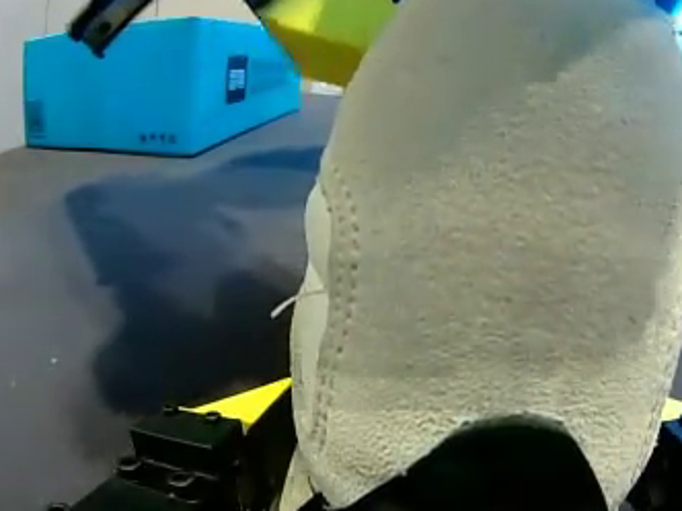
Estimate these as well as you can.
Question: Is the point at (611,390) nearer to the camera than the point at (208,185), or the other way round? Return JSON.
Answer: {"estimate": "point at (611,390)"}

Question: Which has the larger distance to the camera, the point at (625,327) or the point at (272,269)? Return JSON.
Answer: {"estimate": "point at (272,269)"}

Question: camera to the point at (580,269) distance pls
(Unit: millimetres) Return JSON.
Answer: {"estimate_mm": 55}

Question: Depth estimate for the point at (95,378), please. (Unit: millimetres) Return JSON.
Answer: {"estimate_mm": 145}

